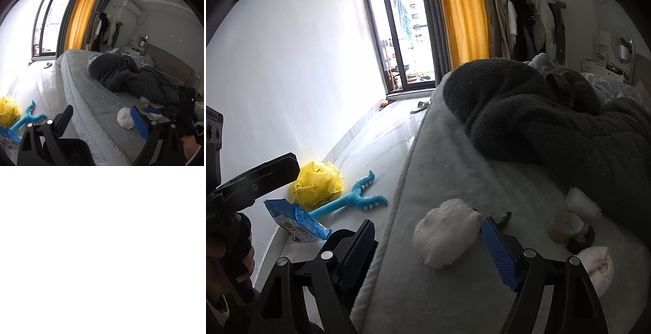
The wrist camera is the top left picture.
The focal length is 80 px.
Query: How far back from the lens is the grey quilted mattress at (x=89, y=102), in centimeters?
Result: roughly 31.2 centimeters
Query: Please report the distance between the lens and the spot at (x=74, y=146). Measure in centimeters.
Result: roughly 26.0 centimeters
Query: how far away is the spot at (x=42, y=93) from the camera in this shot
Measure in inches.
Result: roughly 30.4 inches
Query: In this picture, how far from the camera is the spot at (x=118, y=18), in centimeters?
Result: roughly 169.8 centimeters
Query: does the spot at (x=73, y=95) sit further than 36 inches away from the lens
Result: no
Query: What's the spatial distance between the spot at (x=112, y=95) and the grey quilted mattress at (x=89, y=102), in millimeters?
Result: roughly 120 millimeters
